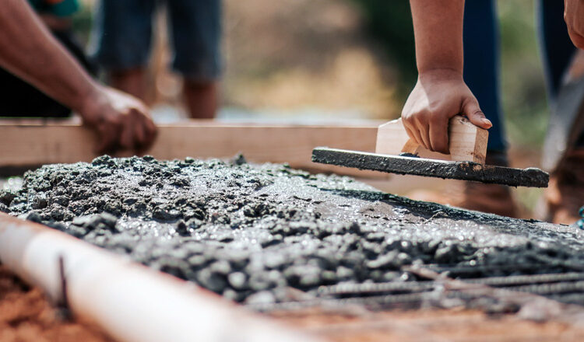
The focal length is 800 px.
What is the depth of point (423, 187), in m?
1.320
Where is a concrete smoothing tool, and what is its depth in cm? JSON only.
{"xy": [434, 162], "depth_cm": 90.7}
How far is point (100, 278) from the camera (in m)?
0.625
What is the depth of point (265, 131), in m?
1.268
